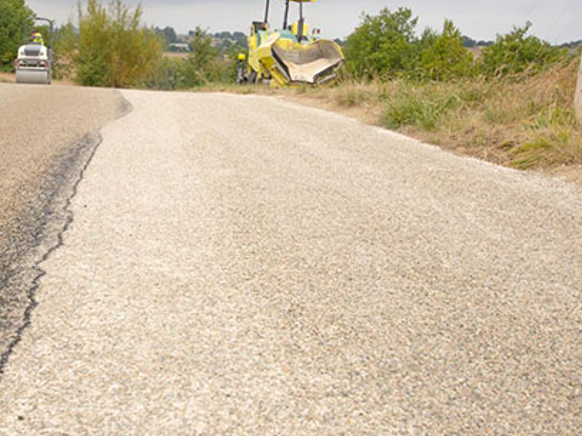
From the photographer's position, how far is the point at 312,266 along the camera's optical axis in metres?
3.27

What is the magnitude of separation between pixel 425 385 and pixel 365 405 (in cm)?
25

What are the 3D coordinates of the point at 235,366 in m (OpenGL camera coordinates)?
(-0.19, -0.49, -2.26)

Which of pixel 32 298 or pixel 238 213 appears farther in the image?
pixel 238 213

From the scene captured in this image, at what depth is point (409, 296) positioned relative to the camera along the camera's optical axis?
2.98 m

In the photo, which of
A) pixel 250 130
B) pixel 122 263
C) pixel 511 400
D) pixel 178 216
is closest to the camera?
pixel 511 400

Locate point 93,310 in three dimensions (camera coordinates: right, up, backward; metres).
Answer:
(-0.78, -0.37, -2.59)

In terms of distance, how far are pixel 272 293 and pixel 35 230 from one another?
4.86 ft

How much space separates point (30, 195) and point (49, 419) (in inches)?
108

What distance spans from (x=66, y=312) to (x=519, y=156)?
5274mm

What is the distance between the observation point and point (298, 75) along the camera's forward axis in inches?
785

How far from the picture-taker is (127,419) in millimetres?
1895

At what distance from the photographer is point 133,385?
208 centimetres

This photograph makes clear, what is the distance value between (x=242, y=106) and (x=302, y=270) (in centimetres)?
963

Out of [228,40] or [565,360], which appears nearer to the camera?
[565,360]

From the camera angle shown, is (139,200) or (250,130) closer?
(139,200)

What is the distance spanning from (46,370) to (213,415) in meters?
0.58

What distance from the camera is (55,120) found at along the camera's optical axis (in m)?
8.19

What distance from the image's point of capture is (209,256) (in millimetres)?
3333

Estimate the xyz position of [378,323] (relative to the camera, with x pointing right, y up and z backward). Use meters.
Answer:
(0.32, -0.40, -2.67)

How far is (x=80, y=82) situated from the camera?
1091 inches

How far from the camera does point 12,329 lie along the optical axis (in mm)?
2365

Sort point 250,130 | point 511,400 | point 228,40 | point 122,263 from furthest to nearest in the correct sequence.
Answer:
point 228,40
point 250,130
point 122,263
point 511,400
